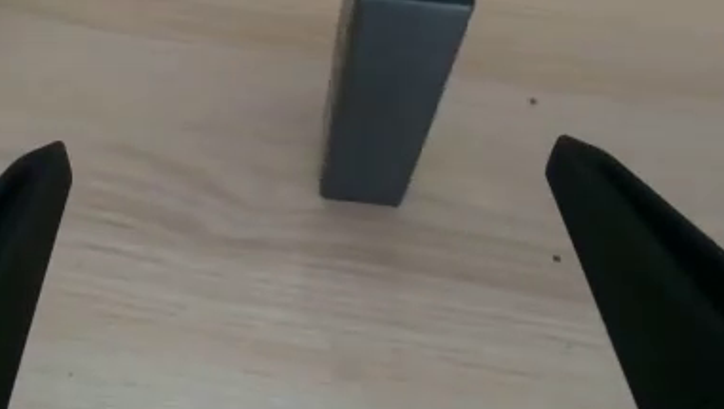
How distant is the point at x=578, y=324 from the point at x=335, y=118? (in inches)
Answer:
4.9
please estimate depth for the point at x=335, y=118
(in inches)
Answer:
8.6
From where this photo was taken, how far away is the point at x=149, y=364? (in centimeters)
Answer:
20.6
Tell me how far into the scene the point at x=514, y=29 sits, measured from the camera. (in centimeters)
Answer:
34.5
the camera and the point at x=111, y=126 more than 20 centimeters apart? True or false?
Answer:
True.
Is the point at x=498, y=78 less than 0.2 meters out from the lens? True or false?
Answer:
False.
